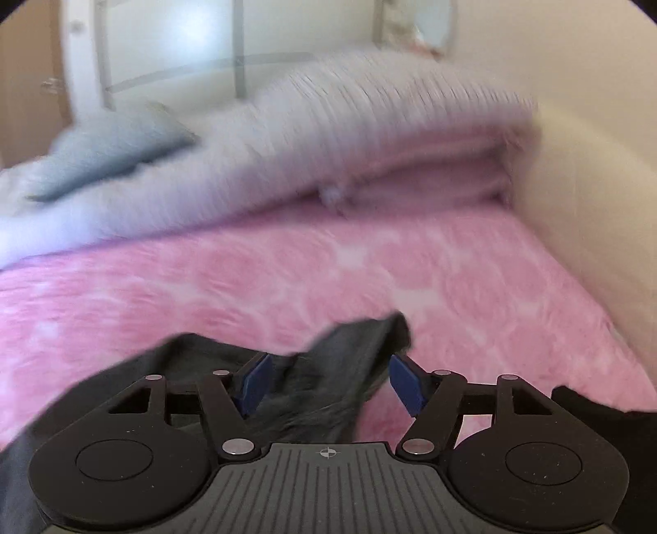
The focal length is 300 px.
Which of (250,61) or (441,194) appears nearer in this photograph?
(441,194)

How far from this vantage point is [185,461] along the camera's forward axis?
0.05 metres

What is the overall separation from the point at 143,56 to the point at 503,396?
202.5 centimetres

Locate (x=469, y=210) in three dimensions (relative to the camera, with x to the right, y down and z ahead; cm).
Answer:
(32.2, -15.3, 58.3)

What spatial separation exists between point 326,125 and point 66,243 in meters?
0.58

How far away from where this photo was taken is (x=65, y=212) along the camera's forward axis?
47.7 cm

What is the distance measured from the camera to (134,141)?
1.775 feet

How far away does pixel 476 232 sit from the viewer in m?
0.54

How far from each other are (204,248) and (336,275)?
0.23 meters

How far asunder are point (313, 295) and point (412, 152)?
0.30 meters

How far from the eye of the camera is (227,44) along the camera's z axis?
4.126ft

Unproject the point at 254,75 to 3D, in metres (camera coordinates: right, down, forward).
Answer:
(-0.355, -1.168, 1.419)

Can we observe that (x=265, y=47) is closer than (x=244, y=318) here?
No

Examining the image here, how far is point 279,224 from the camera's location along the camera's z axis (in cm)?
54.6

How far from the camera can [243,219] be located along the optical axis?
1.833ft

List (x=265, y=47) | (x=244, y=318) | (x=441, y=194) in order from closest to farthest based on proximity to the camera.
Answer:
(x=244, y=318)
(x=441, y=194)
(x=265, y=47)

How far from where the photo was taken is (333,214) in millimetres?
573

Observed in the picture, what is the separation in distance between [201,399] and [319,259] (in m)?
0.41

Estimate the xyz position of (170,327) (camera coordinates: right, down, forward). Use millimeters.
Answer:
(-204, 62, 386)

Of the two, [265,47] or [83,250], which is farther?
[265,47]

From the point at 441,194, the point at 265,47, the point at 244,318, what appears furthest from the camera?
the point at 265,47

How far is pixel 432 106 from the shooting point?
43.8 centimetres

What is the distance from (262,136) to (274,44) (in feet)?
4.35
